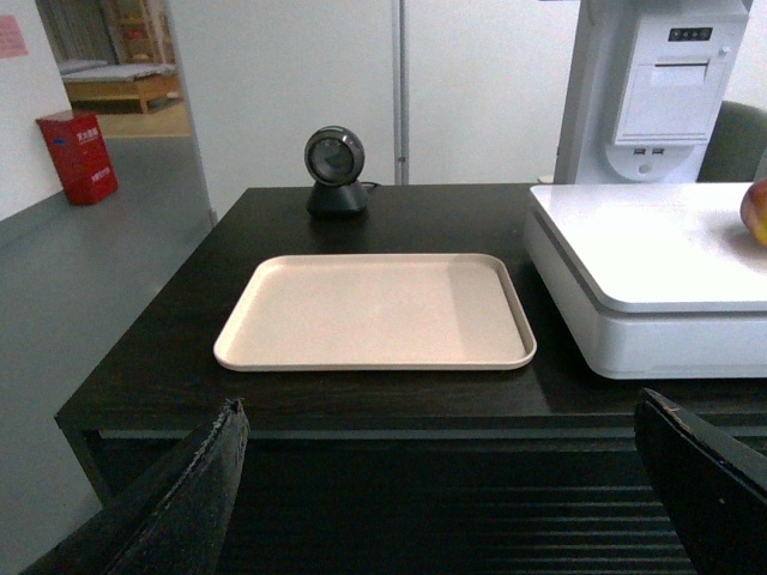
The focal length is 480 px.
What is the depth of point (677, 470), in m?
0.09
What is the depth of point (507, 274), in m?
0.56
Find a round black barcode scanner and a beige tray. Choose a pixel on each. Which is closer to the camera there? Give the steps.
Round black barcode scanner: at (333, 155), depth ≈ 72.9 cm
Beige tray: at (411, 310), depth ≈ 51.9 cm
Compare the depths: 51.9 < 72.9
Closer to the camera: beige tray
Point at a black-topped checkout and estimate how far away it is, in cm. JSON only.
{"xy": [379, 472], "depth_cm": 40.5}
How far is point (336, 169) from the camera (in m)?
0.74
